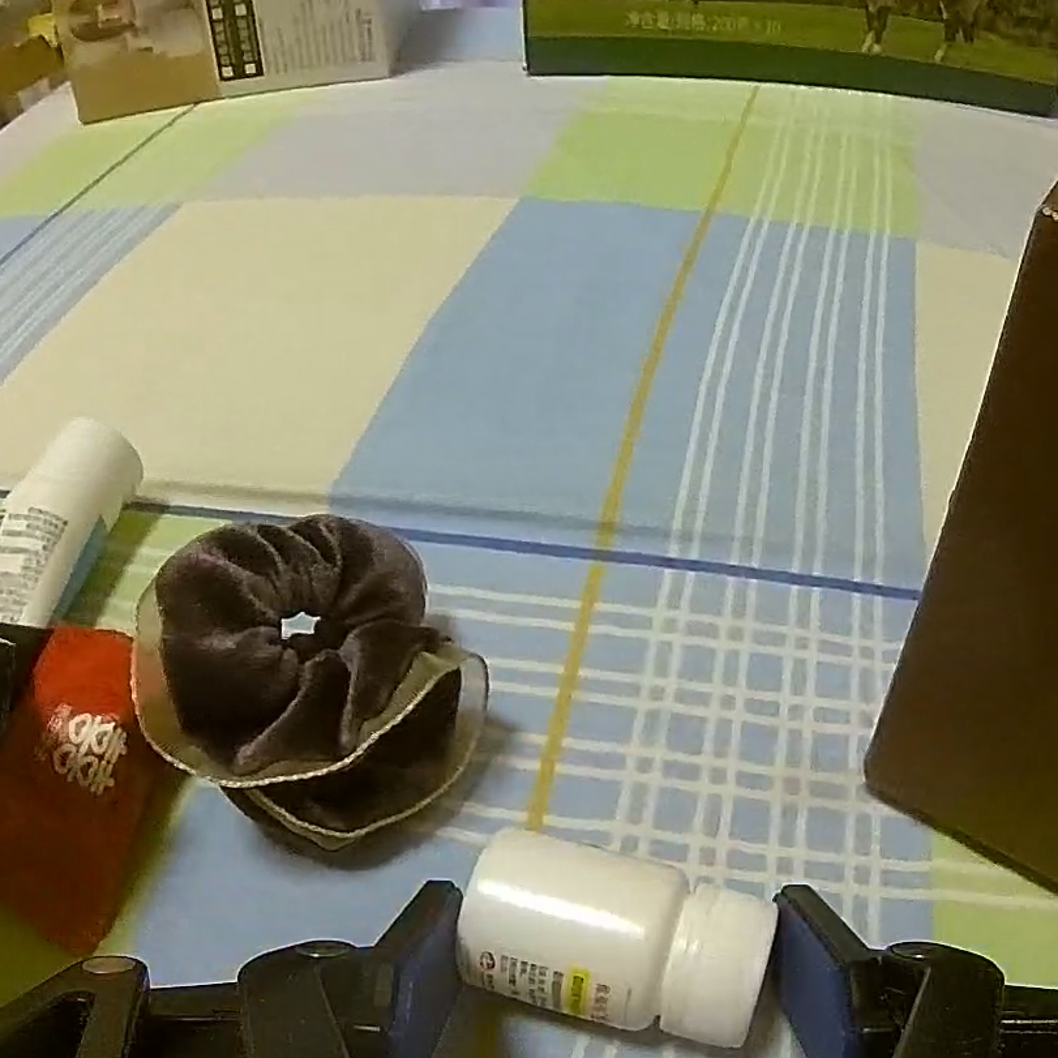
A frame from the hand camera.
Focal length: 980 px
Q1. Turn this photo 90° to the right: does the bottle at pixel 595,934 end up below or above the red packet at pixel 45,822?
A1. Below.

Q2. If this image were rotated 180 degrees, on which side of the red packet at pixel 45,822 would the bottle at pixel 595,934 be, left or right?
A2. Left.

